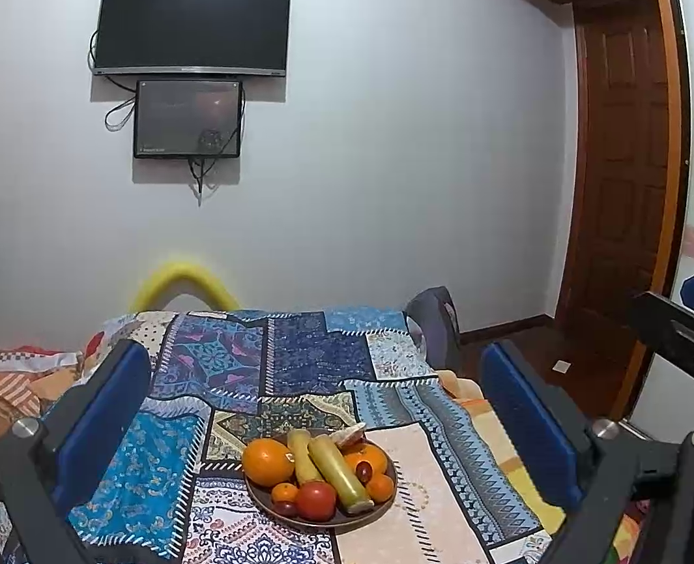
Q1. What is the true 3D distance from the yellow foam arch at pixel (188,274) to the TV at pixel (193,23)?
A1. 3.1 feet

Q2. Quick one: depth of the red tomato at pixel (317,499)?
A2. 1.4 feet

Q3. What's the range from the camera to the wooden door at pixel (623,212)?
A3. 5.7 feet

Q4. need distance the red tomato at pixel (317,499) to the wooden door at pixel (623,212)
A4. 6.9 feet

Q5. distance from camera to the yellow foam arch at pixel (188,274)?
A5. 4.8 feet

